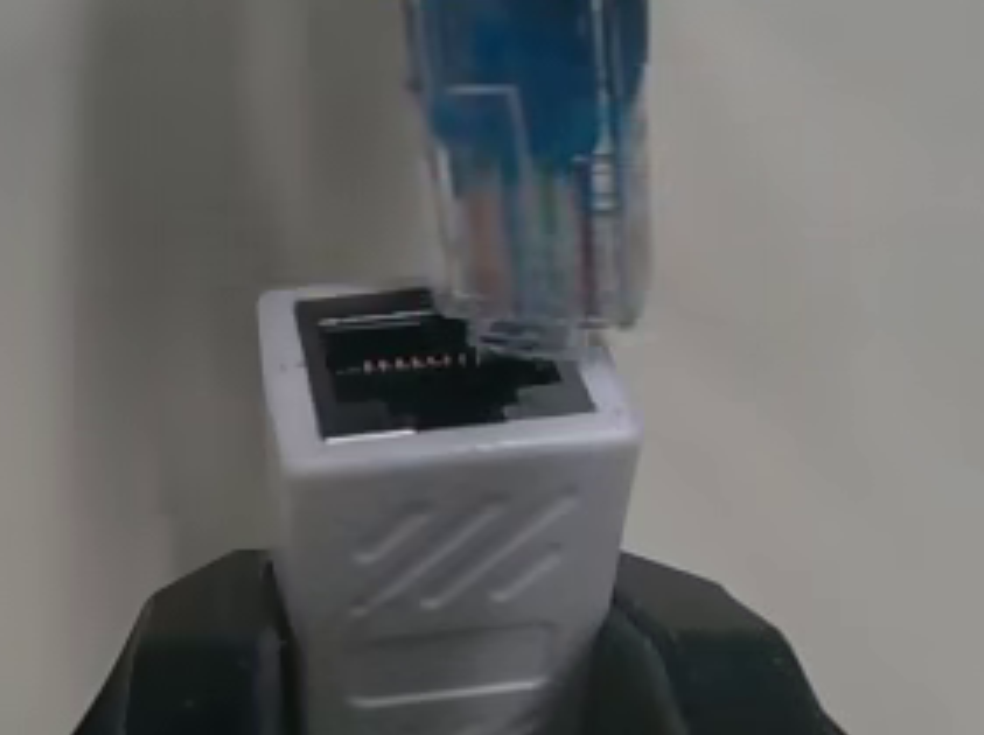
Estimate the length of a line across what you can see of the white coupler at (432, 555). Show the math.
Real size ≈ 2.0 cm
Opposite edges: (275, 564), (621, 545)
Apparent size = √((621 - 275)² + (564 - 545)²) = 347 px
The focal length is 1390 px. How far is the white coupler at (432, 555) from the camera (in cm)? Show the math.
Distance = focal length × real size / apparent size = 1390 × 2.0 / 347 = 8.0 cm
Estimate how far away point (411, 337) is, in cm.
8.2
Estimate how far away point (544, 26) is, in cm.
7.1
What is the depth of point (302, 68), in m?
0.167
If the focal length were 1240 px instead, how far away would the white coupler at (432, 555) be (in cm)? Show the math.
Distance = focal length × real size / apparent size = 1240 × 2.0 / 347 = 7.1 cm
